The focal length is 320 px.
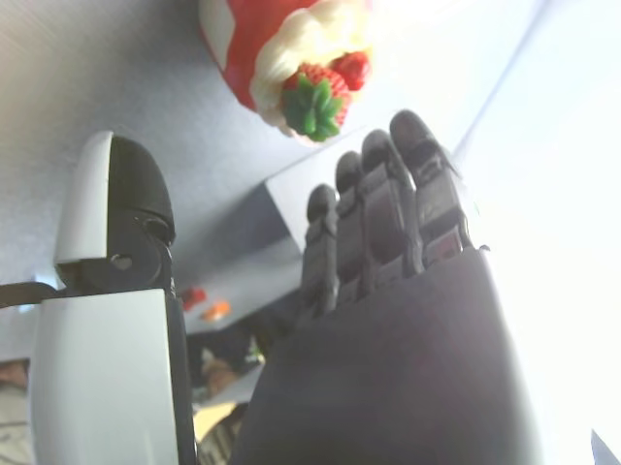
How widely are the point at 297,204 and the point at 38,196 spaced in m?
0.157

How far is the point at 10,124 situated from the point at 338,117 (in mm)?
132

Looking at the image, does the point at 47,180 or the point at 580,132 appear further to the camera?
the point at 580,132

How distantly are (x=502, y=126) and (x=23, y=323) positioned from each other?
52.2 centimetres

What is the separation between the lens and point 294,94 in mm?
110

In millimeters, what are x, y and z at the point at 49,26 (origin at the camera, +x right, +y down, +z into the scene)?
(-95, -74, 103)

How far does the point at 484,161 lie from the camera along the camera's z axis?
0.425 metres

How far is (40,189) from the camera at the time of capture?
16.1cm

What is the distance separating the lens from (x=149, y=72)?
0.447 ft

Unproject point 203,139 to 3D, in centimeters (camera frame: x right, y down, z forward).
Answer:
(-7.7, -6.4, 19.0)

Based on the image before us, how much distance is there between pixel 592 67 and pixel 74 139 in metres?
0.355

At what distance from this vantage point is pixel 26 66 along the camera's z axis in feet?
0.360

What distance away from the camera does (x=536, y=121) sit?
32.3 cm

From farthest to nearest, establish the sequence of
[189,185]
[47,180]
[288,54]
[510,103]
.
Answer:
[510,103] > [189,185] > [47,180] > [288,54]

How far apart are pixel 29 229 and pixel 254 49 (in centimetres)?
17.7

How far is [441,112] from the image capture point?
319 millimetres

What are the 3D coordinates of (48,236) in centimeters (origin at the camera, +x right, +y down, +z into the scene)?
(-17.8, -0.7, 19.7)

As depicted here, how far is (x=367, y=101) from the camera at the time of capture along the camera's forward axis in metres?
0.238

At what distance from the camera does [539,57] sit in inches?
10.84

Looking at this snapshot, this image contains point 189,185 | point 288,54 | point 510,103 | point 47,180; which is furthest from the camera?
point 510,103

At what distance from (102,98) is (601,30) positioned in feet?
1.066

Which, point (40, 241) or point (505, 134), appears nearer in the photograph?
point (40, 241)

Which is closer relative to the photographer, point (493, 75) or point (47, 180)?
point (47, 180)
